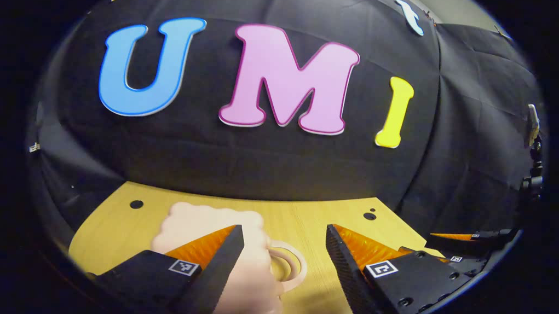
The actual distance between pixel 348,275 and pixel 324,32 is close to 474 millimetres.
Looking at pixel 279,195 and pixel 251,138, what sits nearer the lens is pixel 251,138.
The distance between the lens and pixel 308,154 is 477 millimetres.
Pixel 324,32 is more remote from the camera than pixel 348,275 by 232 millimetres.
The camera is separated from pixel 195,64 by 299 millimetres.
A straight line from pixel 195,64 to pixel 308,154 would be 382 millimetres long.
Measured from the camera, pixel 328,39 is 314 millimetres away.
Pixel 328,39 and pixel 279,195 sit about 508 millimetres from each other.
